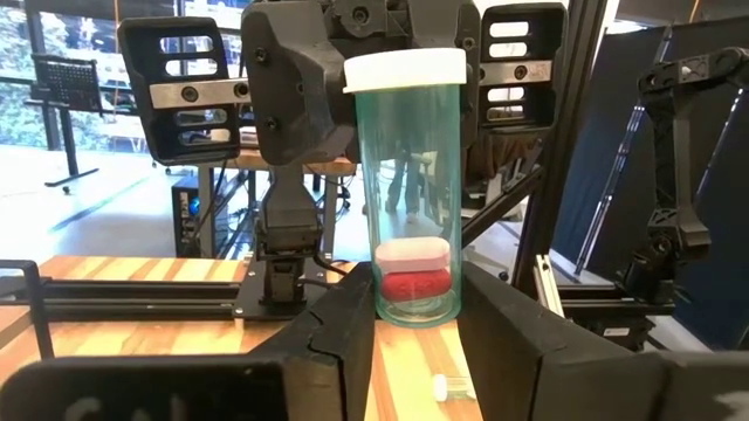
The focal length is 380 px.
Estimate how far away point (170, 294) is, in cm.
53.3
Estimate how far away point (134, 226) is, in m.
2.672
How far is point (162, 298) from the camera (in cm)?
52.3
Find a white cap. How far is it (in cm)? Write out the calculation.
Position in the image: (423, 66)
Edge pixels: (345, 73), (464, 64)
Apparent span = √((464 - 345)² + (73 - 64)²) = 119 px
Physical span ≈ 2.7 cm
Depth = focal length · physical span / apparent span = 380 · 2.7 / 119 = 8.6 cm
